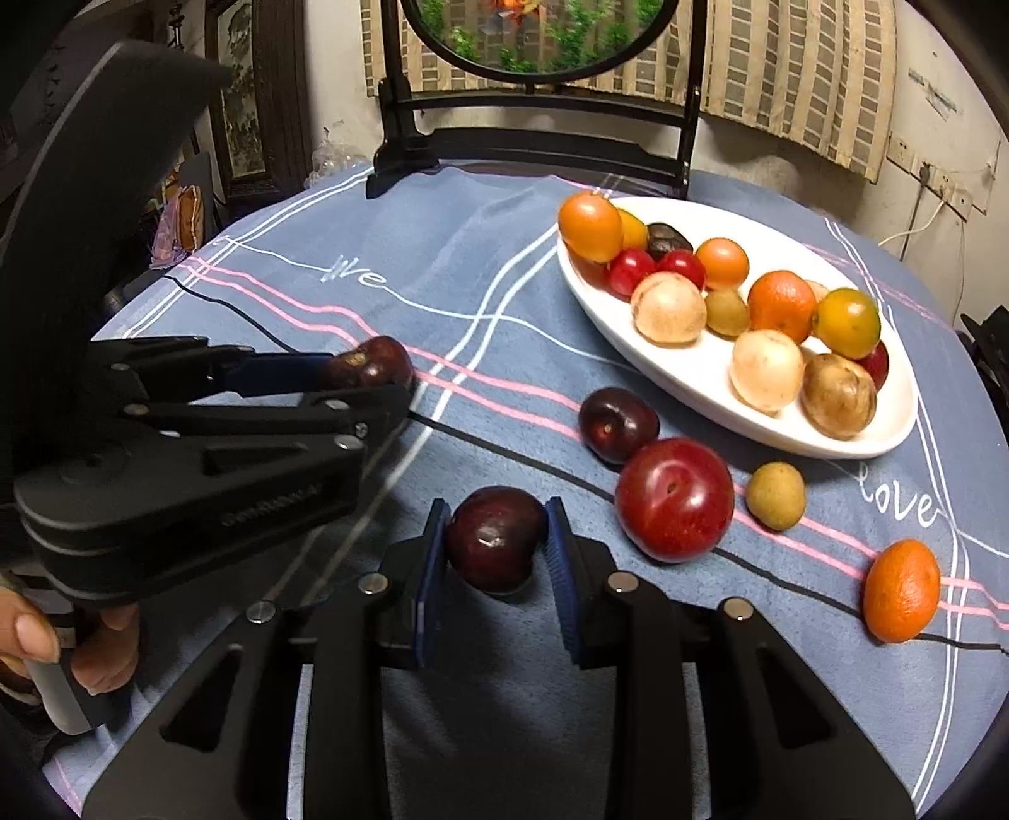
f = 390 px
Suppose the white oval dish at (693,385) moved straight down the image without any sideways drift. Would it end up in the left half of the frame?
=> no
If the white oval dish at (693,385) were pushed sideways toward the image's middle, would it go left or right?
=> left
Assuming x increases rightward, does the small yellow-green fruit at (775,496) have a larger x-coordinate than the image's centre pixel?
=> yes
